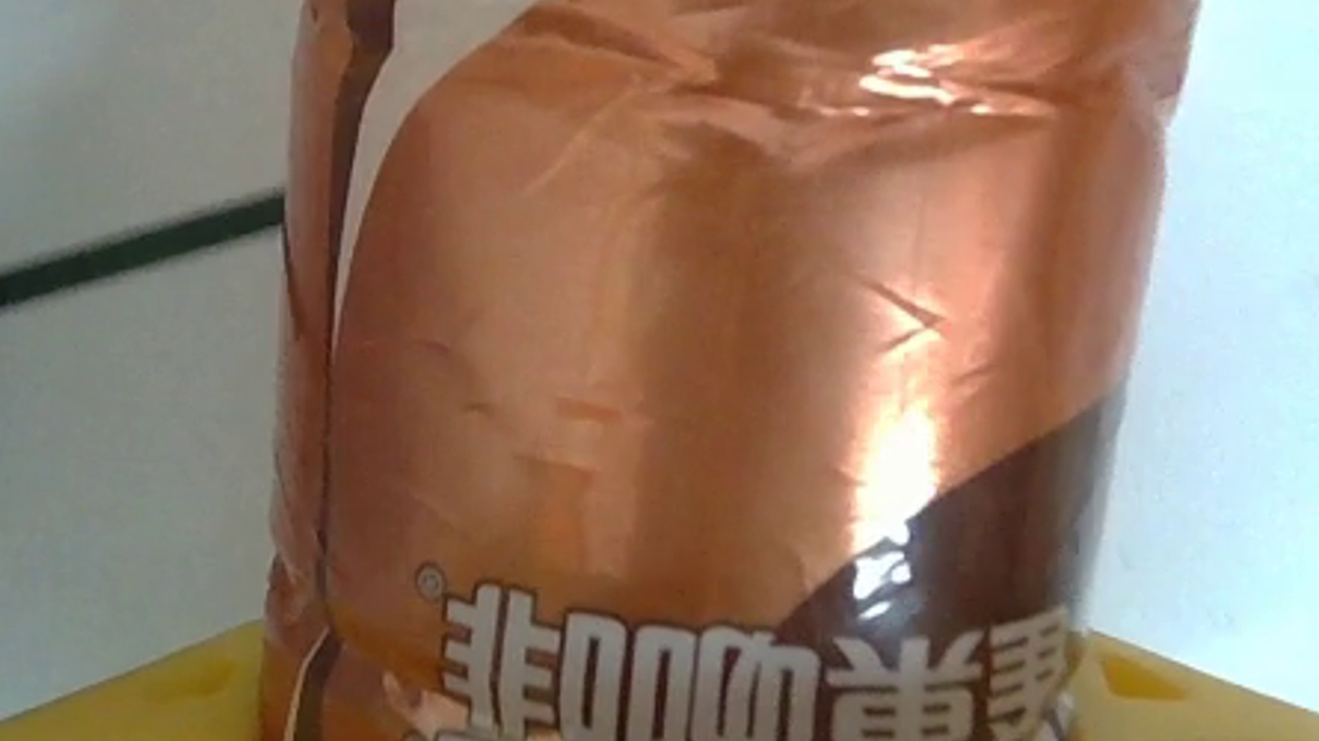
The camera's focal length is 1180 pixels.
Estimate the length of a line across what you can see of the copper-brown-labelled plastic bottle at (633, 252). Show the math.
Physical size ≈ 5.2 cm
Edges: (285, 235), (1143, 279)
Apparent size = √((1143 - 285)² + (279 - 235)²) = 859 px
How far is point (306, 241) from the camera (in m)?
0.068
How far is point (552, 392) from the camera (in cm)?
6.2
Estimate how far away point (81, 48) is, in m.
0.116
